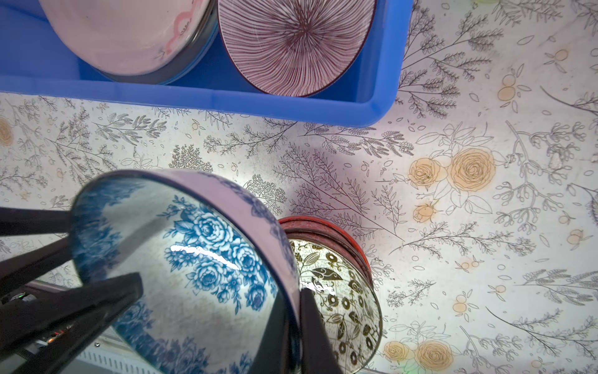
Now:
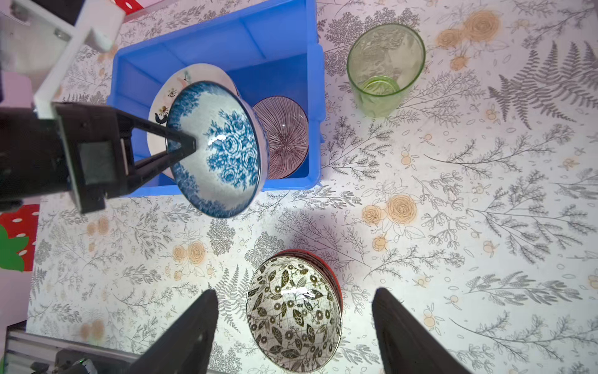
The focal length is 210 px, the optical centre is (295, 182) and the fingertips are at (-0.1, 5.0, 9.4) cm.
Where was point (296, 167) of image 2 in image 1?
[327, 84]
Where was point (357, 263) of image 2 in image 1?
[385, 233]
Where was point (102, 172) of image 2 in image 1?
out of view
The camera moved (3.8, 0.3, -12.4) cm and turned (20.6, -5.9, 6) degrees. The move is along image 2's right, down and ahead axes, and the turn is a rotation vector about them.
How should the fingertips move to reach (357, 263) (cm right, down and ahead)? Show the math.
In image 1: (385, 233)
Lens distortion: small
Without the rotation = (385, 233) rotated by (-20.6, 5.9, -6) degrees = (441, 317)
Shift in x = 441 - 357 = 84 px
Pixels from centre = 441 - 295 = 146 px
Depth = (focal length * move right - pixels from centre * move ahead) / shift = (210 * 3.8 - 146 * (-12.4)) / 84 = (798 - (-1810.4)) / 84 = 2608.4 / 84 = 31.1 cm
Right of the camera ~ 9.1 cm
Down from the camera ~ 11.2 cm
From the fingertips = (right, down, depth) - fingertips = (9.1, 11.2, 31.1) - (-0.1, 5.0, 9.4) = (9.2, 6.2, 21.7) cm
Between the fingers? no
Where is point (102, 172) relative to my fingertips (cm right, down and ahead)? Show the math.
In image 1: out of view, so can't triangulate
Depth by eye ~ 14.3 cm
Right of the camera = (x - centre x) * depth / focal length = (102 - 295) * 14.3 / 210 = -13.1 cm
Down from the camera = (y - centre y) * depth / focal length = (172 - 182) * 14.3 / 210 = -0.7 cm
From the fingertips = (right, down, depth) - fingertips = (-13.1, -0.7, 14.3) - (-0.1, 5.0, 9.4) = (-13.0, -5.7, 4.9) cm
Between the fingers? no
